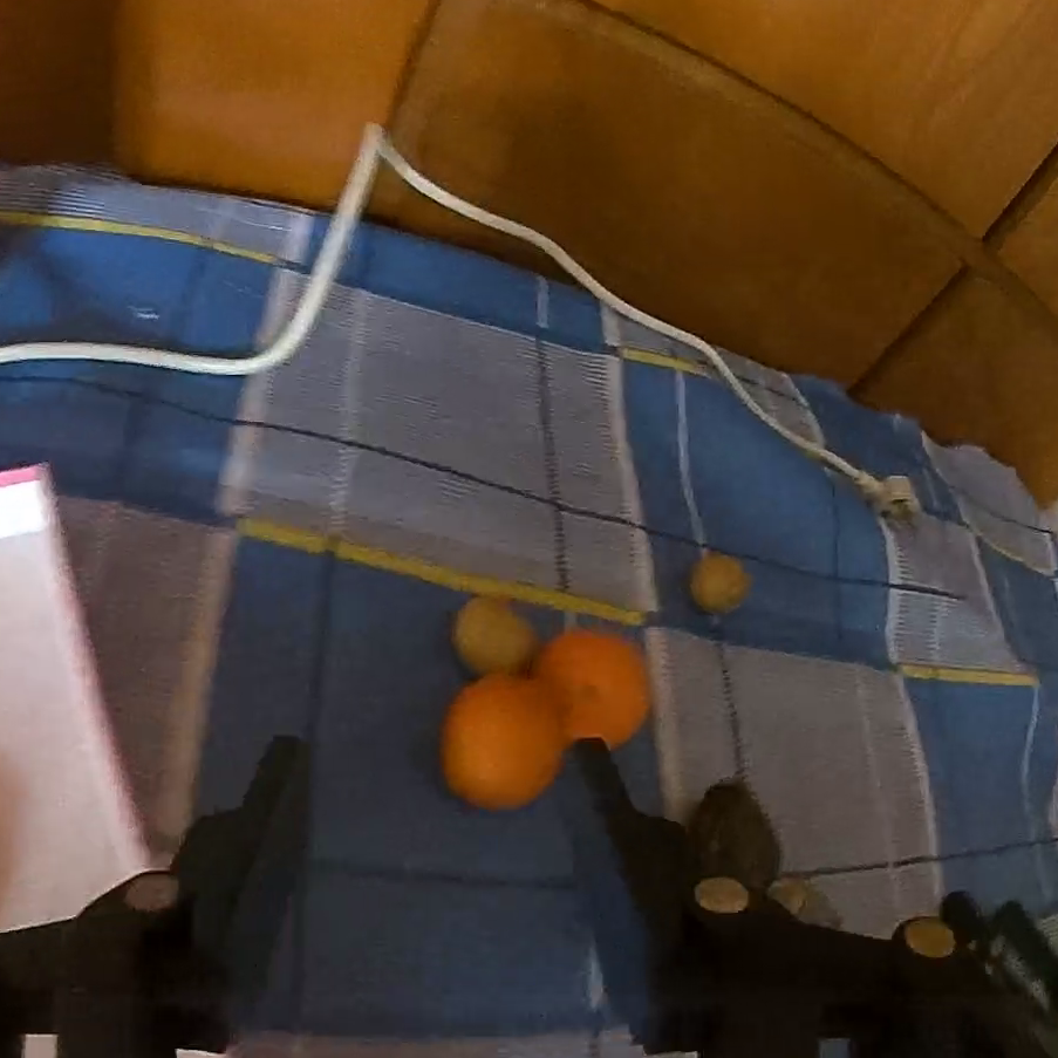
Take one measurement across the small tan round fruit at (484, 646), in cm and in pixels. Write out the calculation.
True size ≈ 2.6 cm
Edge pixels: (466, 667), (518, 611)
Size in pixels = √((518 − 466)² + (667 − 611)²) = 76 px
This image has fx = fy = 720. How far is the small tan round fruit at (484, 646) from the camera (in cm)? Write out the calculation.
Depth = focal length × true size / size in pixels = 720 × 2.6 / 76 = 24.6 cm
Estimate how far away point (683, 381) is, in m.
0.36
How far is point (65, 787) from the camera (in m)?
0.17
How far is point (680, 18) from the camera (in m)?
0.27
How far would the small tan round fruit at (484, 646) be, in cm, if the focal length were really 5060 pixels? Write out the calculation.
Depth = focal length × true size / size in pixels = 5060 × 2.6 / 76 = 173.1 cm
